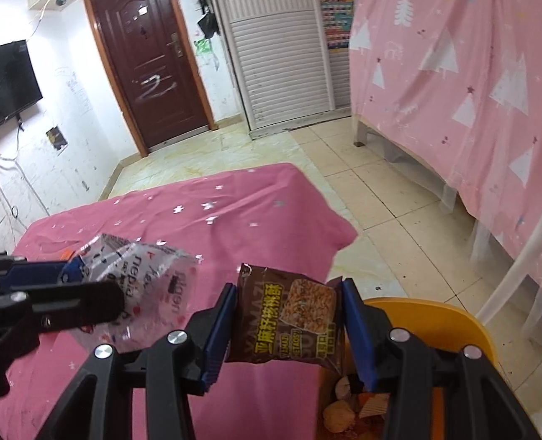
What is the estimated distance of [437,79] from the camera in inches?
32.86

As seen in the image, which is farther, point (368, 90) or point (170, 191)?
point (368, 90)

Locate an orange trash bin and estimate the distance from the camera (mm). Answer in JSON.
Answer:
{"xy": [446, 315], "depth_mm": 227}

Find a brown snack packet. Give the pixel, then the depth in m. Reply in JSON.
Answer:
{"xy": [287, 321], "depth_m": 0.101}

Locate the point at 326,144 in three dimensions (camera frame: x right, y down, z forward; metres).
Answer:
(0.414, -0.579, 1.859)

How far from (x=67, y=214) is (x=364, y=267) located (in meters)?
1.045

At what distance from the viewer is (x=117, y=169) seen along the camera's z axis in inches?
95.75

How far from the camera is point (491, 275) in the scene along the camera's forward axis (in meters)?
0.792

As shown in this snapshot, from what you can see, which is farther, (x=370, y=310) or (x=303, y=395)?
(x=303, y=395)

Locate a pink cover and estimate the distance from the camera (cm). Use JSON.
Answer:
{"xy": [475, 64], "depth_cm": 61.4}

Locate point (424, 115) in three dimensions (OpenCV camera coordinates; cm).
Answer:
(71.8, -50.2, 98.4)

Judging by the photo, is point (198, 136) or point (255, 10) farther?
point (198, 136)

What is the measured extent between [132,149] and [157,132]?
1.182ft

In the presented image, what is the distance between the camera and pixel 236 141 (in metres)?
2.245

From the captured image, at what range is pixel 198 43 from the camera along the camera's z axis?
1980 mm

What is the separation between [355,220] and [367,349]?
1.235 m

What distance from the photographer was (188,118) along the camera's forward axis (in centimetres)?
249.8

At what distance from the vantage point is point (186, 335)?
3.07 inches

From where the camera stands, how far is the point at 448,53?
714 millimetres

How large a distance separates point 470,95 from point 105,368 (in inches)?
47.05
